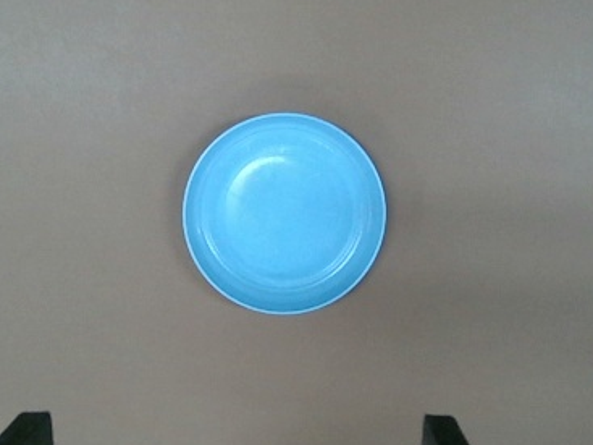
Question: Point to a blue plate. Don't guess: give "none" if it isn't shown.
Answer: (285, 212)

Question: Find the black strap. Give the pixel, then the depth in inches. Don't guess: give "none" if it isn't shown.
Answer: none

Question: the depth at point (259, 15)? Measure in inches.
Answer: 24.0 in.

